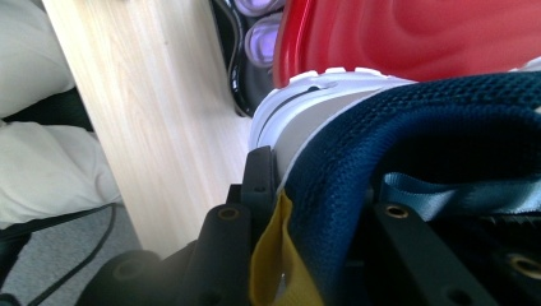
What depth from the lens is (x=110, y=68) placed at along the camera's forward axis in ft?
1.438

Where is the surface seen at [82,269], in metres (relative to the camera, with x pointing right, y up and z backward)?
(-0.753, -0.469, -1.104)

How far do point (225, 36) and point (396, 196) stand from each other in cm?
45.1

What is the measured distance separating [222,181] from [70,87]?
14.71 inches

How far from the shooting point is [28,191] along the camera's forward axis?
1.583 feet

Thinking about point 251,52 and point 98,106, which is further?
point 98,106

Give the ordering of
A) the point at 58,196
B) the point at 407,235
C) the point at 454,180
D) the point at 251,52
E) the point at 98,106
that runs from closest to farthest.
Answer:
the point at 407,235 → the point at 454,180 → the point at 251,52 → the point at 98,106 → the point at 58,196

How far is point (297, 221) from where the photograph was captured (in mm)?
73

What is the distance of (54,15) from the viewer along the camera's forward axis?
0.405 m

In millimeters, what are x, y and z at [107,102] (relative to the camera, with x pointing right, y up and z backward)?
(-262, 82, -447)

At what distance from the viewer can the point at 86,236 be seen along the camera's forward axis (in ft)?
3.555

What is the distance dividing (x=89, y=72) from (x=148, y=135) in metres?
0.130

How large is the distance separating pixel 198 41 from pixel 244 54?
0.132 m

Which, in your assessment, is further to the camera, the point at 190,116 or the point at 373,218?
the point at 190,116

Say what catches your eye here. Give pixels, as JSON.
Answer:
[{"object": "navy mesh sneaker", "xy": [434, 134]}]

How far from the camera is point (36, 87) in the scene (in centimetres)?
51.7

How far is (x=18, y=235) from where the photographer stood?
23.27 inches

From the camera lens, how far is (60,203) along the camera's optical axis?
503mm
